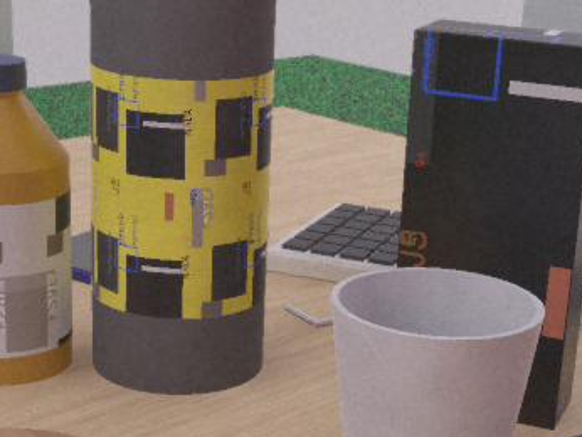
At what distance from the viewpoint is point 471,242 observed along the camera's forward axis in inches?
25.25

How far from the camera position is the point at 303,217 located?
983 millimetres

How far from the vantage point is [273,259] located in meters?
0.856

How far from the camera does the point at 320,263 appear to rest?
0.845m

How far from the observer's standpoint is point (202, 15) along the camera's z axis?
62.2 cm

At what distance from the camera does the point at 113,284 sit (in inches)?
26.27

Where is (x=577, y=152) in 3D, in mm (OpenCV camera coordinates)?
(128, -30, 612)

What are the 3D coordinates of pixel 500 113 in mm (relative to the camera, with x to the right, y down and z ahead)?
(94, -47, 621)

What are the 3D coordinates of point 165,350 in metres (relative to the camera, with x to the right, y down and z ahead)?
(-0.061, 0.064, 0.665)

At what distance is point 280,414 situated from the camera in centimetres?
65.5

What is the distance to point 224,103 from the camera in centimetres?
63.7

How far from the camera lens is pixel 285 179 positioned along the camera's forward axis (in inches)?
42.75
